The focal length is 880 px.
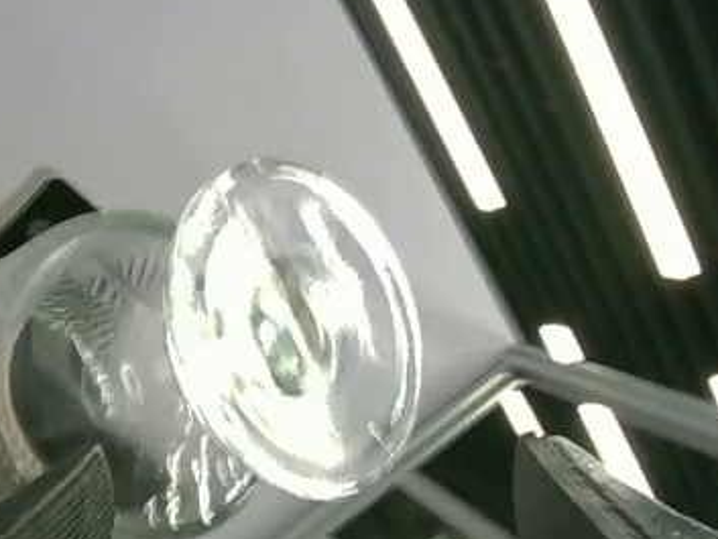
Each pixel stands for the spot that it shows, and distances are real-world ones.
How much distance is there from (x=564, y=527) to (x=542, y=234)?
9.661 ft

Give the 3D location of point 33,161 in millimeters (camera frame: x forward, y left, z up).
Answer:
(790, 294, 97)

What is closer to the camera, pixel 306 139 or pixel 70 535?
pixel 70 535

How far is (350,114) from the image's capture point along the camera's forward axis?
0.901 meters

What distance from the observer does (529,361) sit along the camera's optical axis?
965 millimetres

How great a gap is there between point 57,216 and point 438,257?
658mm

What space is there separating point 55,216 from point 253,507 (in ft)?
2.136

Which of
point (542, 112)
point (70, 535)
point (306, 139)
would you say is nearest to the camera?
point (70, 535)

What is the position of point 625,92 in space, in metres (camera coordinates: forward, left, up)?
(2.340, -0.685, 0.453)

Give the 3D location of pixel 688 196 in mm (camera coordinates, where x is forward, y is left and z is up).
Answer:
(2370, -865, 189)

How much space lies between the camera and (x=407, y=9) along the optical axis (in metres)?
2.943

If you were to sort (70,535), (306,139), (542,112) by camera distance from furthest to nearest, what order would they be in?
(542,112) → (306,139) → (70,535)

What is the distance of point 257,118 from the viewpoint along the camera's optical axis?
0.865 meters

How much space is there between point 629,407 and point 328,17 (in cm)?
47.0

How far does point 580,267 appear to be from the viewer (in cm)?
294.4

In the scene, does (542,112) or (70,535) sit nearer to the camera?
(70,535)

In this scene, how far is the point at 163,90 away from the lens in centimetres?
82.6

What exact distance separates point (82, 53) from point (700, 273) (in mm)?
2078

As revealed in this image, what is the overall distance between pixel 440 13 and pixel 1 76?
2.197m

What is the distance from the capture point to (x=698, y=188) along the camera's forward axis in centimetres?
231.3

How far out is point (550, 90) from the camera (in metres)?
2.558

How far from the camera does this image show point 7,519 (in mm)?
102
